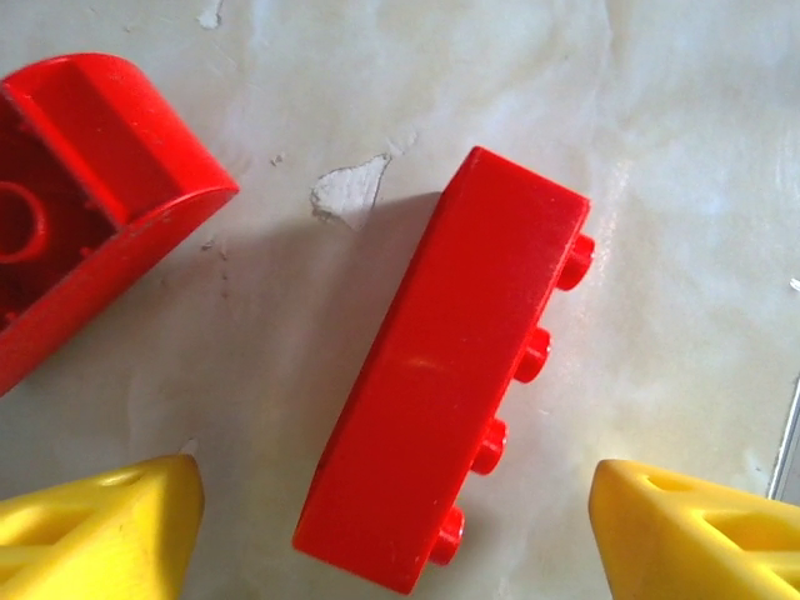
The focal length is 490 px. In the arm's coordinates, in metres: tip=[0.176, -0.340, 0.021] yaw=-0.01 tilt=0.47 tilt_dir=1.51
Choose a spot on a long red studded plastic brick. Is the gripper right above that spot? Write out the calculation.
Long red studded plastic brick: pixel (438, 375)
Where the gripper would land: (396, 483)
Error right in the picture ≈ 0.006 m
Error up in the picture ≈ 0.023 m
Picture right, in the arm's axes = (cos(yaw), sin(yaw)) = (cos(-0.01), sin(-0.01)) = (1.000, -0.010)
Picture up, in the arm's axes = (-sin(yaw), cos(yaw)) = (0.010, 1.000)
Move = error right × picture right + error up × picture up = 0.006 × (1.000, -0.010) + 0.023 × (0.010, 1.000) = (0.006, 0.023) m
Target = tip + move = (0.176, -0.340) + (0.006, 0.023) = (0.182, -0.317) m
Length of the move = √(0.006² + 0.023²) = 0.024 m
Lined up (within 0.02 m)? 0.024 ≥ 0.02, so no
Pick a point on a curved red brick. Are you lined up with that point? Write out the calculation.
Curved red brick: pixel (88, 188)
Where the gripper would land: (396, 483)
Error right in the picture ≈ -0.050 m
Error up in the picture ≈ 0.052 m
Picture right, in the arm's axes = (cos(yaw), sin(yaw)) = (cos(-0.01), sin(-0.01)) = (1.000, -0.010)
Picture up, in the arm's axes = (-sin(yaw), cos(yaw)) = (0.010, 1.000)
Move = error right × picture right + error up × picture up = -0.050 × (1.000, -0.010) + 0.052 × (0.010, 1.000) = (-0.049, 0.052) m
Target = tip + move = (0.176, -0.340) + (-0.049, 0.052) = (0.127, -0.288) m
Length of the move = √((-0.049)² + 0.052²) = 0.071 m
Lined up (within 0.02 m)? 0.071 ≥ 0.02, so no
